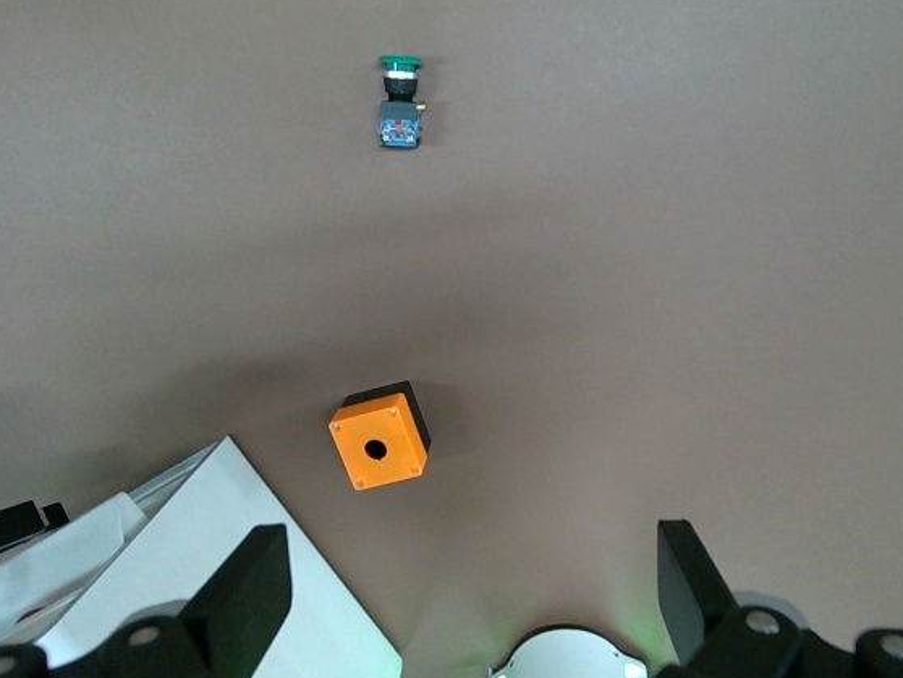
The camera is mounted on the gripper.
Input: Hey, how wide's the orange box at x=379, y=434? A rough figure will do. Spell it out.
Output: three inches
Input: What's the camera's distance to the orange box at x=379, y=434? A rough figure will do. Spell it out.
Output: twenty-four inches
